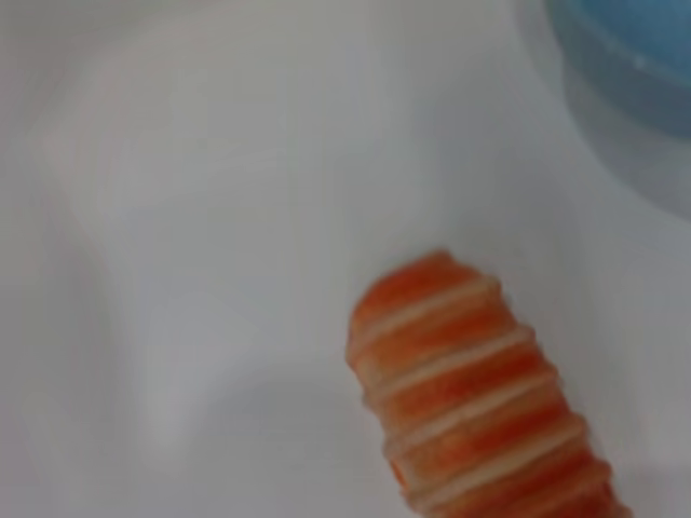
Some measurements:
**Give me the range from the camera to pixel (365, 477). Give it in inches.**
9.1 inches

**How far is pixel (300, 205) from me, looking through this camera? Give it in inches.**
10.5 inches

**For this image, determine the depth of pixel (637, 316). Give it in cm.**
24.8 centimetres

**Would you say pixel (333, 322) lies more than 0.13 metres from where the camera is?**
yep

